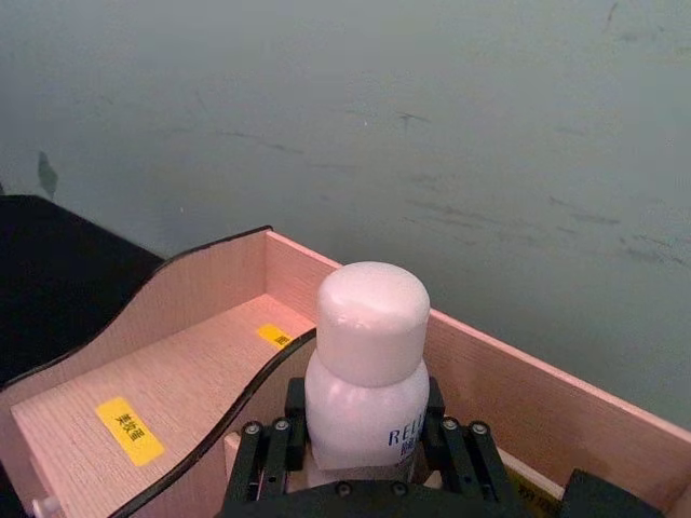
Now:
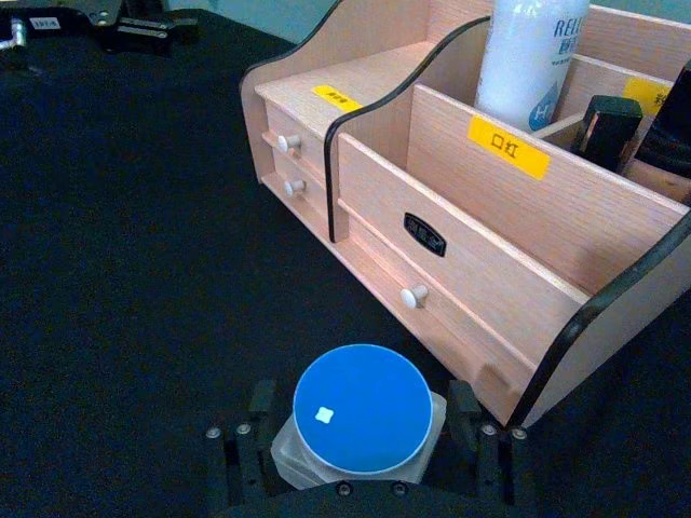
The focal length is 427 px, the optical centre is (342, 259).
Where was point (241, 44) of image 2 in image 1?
[71, 248]
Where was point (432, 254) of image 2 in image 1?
out of view
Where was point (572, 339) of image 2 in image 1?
out of view
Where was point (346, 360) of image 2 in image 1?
out of view
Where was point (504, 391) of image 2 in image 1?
out of view
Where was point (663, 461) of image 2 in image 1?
out of view
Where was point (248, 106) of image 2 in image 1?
[0, 435]
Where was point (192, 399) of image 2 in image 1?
out of view
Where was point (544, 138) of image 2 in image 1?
out of view
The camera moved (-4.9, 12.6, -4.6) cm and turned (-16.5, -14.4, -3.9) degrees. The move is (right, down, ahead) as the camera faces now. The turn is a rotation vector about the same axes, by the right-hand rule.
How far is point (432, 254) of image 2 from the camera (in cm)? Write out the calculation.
Match in image 1: out of view, so can't triangulate
Depth ≈ 21.5 cm
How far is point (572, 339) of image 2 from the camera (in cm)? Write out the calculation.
Match in image 1: out of view, so can't triangulate
Depth ≈ 14.5 cm
